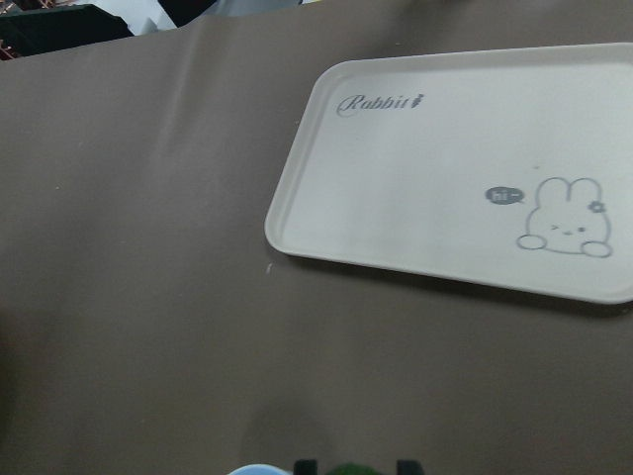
Looking at this photo, what's the depth of pixel x=365, y=237 in m? No need to be exact. Leave out the unit.
0.40
Looking at this photo, what's the depth of pixel x=311, y=81 in m? No need to be exact. Leave out the unit.
0.52
Looking at this photo, what's the depth of pixel x=397, y=62 in m? No need to be exact. Leave out the unit.
0.47
Looking at this photo, what's the depth of pixel x=225, y=62 in m? No need to be exact. Leave out the unit.
0.60
Looking at this photo, what's the depth of pixel x=410, y=195 in m? No need to be exact. Leave out the unit.
0.40
Looking at this photo, what's the depth of pixel x=488, y=91 in m? No need to be exact. Leave out the unit.
0.41
What's the distance from my viewpoint to pixel x=315, y=48 in m? No need to be exact. Leave out the unit.
0.54
